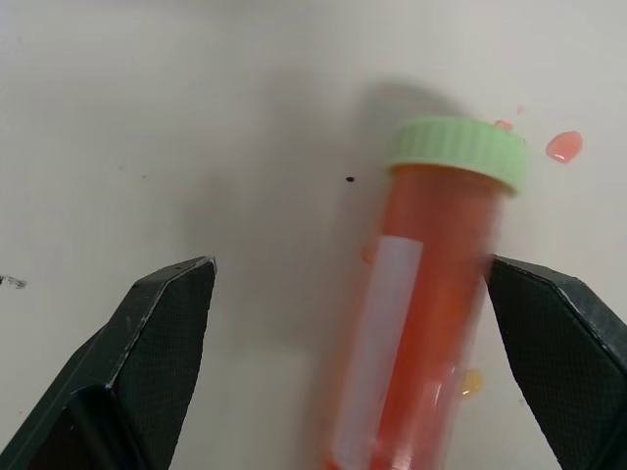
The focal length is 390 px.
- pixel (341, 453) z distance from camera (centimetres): 10
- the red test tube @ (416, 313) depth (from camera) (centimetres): 9
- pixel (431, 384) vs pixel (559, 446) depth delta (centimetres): 2
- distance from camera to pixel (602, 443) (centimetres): 6
